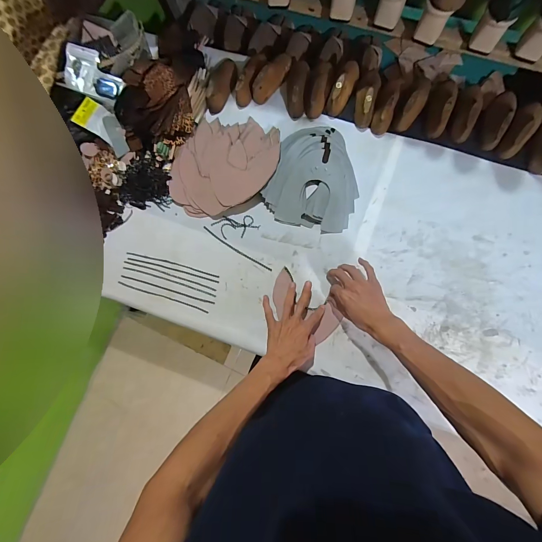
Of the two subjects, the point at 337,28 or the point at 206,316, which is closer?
the point at 206,316

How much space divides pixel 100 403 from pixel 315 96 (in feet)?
5.500

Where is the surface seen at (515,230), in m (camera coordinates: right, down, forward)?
(0.515, -0.086, 0.595)

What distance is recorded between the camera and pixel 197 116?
70.0 cm

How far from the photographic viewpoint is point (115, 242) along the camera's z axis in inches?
27.61

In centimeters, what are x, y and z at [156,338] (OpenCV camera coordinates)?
(-61.1, 36.3, 151.4)

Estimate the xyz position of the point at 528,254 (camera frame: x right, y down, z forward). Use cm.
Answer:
(53.8, -3.4, 59.0)

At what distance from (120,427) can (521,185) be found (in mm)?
1881

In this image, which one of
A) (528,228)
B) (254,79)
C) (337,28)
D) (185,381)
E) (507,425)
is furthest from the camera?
(185,381)

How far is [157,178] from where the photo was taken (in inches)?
27.22

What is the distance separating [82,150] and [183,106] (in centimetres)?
27.9

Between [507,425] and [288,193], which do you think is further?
[288,193]

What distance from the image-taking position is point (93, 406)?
145.6 centimetres

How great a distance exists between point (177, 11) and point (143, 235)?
2.317 feet

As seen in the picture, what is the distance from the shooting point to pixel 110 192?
709 millimetres

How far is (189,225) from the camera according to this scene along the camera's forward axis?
687 millimetres

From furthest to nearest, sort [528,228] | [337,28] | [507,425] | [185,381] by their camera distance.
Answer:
[185,381] > [337,28] > [528,228] > [507,425]

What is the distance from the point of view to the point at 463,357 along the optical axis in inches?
22.88

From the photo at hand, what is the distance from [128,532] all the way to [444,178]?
2.571ft

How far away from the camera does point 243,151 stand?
0.660m

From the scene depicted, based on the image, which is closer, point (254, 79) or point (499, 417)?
point (499, 417)

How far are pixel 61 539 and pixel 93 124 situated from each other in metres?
1.905

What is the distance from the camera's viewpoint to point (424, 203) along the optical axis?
24.99 inches
